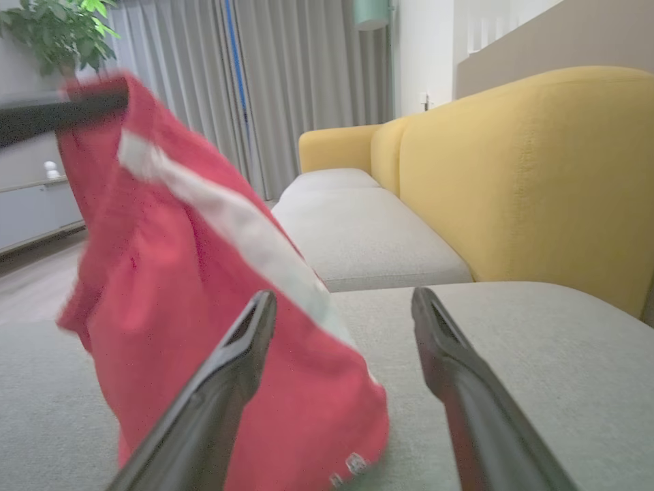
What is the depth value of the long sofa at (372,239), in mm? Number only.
778
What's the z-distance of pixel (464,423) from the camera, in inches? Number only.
2.5
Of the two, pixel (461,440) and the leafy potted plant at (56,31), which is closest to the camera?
pixel (461,440)
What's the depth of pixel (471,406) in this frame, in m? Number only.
0.063
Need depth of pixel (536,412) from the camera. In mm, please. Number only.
242
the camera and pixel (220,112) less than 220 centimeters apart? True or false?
false
